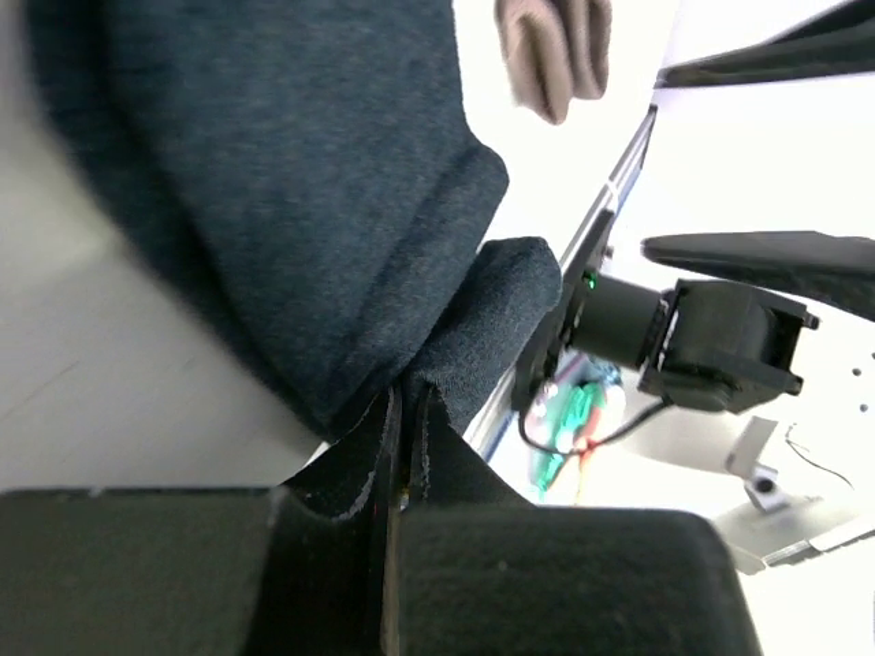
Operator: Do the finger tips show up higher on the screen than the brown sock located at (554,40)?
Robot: no
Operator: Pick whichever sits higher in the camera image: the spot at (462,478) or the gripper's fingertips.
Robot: the gripper's fingertips
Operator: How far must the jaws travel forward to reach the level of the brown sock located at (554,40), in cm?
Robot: 8.5
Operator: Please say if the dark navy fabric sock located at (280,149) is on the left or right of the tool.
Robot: left
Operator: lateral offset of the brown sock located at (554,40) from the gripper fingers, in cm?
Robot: 4.0 right
